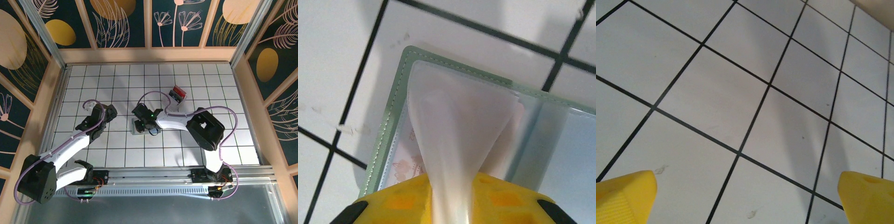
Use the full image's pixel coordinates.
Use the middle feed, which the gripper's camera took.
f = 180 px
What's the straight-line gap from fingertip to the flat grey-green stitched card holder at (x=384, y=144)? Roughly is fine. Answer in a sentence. The flat grey-green stitched card holder at (x=384, y=144) is 2 in away.
